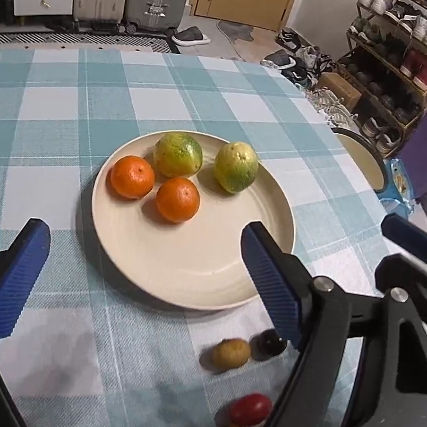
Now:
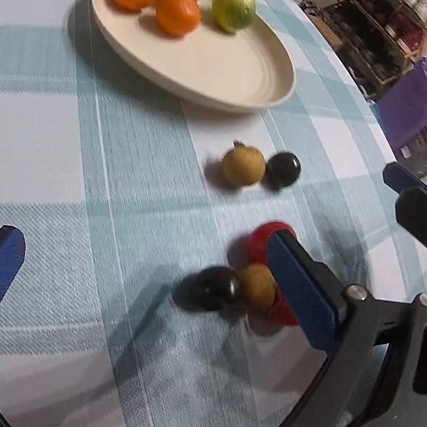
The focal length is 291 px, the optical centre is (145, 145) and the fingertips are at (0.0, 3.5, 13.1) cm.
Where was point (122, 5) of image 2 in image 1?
[124, 196]
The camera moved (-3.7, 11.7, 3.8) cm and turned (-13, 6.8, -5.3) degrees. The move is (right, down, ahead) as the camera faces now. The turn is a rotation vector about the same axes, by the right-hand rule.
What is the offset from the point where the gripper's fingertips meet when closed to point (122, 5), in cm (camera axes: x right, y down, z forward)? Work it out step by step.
In image 1: (124, 196)
Lens distortion: too large to triangulate
Depth ≈ 26.2 cm
Right of the camera ≈ -2.3 cm
Down from the camera ≈ -13.8 cm
Offset = (right, down, depth) - fingertips = (-2.3, -13.8, 26.2) - (0.0, 3.5, 13.1) = (-2.3, -17.3, 13.1) cm
Would closing now pinch that exact spot? no
